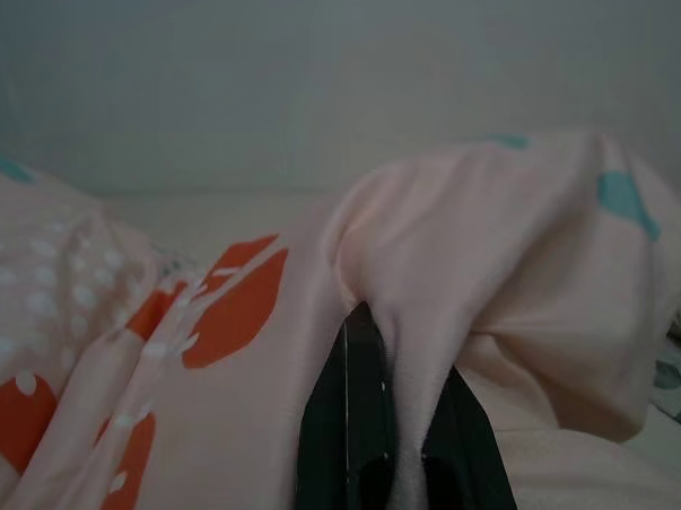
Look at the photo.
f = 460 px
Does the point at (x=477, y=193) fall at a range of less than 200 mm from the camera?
yes

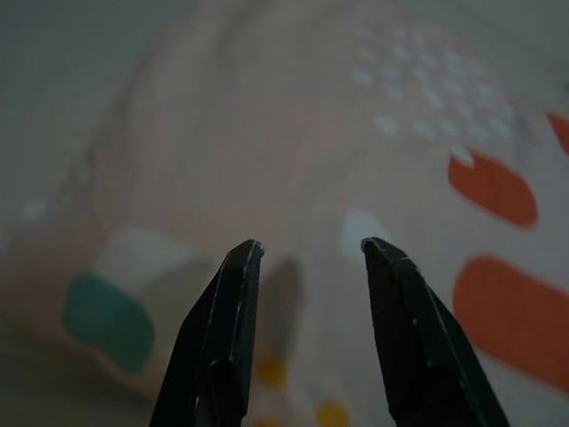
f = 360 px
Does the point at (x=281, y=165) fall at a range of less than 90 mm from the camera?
no

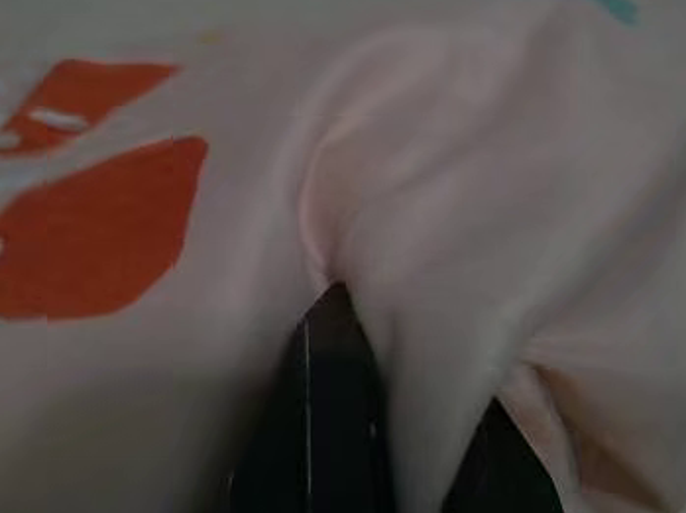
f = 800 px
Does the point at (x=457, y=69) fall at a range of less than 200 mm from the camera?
yes

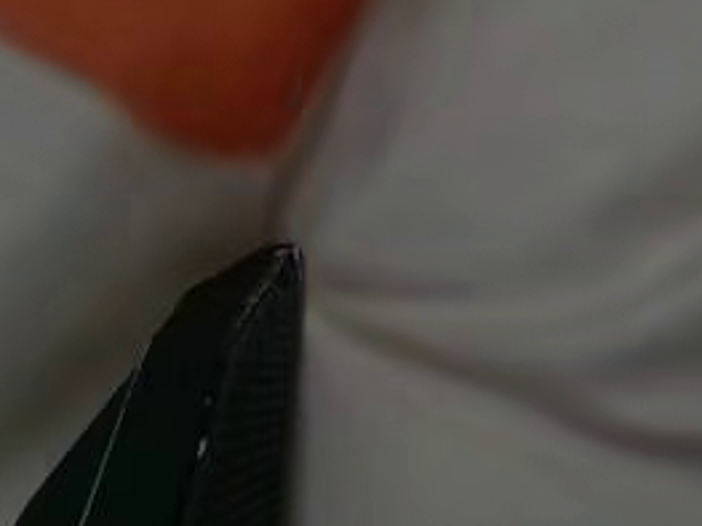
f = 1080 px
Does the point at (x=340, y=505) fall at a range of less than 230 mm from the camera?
yes

